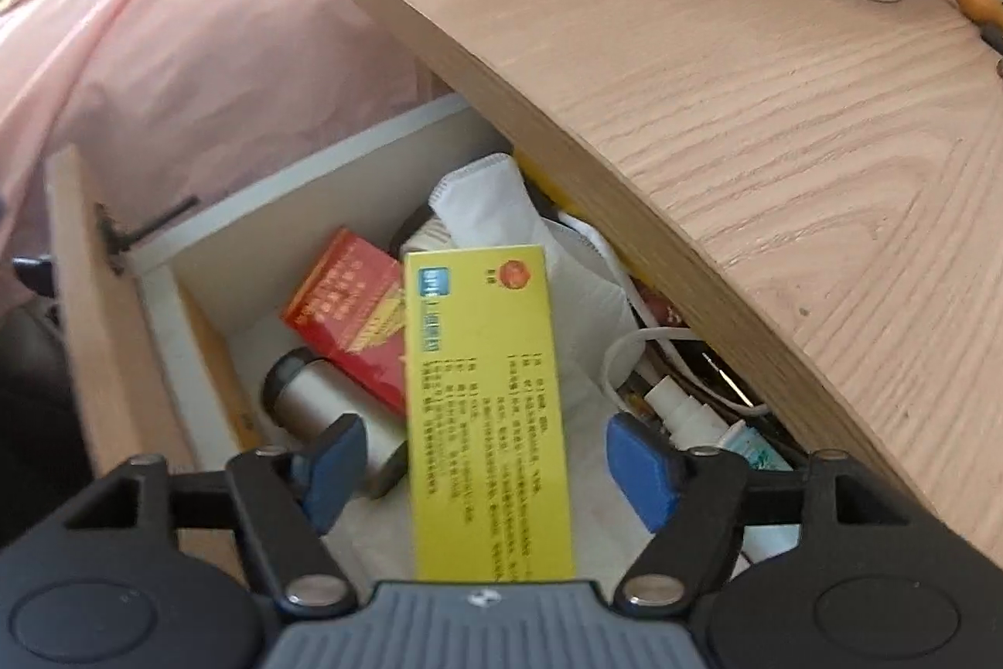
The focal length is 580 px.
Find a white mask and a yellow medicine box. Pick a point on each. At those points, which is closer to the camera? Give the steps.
White mask: at (516, 226), depth ≈ 25.2 cm
Yellow medicine box: at (489, 404), depth ≈ 19.6 cm
Comparison: 19.6 < 25.2
Closer: yellow medicine box
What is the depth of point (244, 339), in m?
0.276
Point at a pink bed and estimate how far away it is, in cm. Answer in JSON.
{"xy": [90, 11], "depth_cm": 26.5}
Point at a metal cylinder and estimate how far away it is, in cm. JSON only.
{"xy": [315, 396], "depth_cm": 23.3}
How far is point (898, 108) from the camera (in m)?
0.176
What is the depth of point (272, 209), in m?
0.246
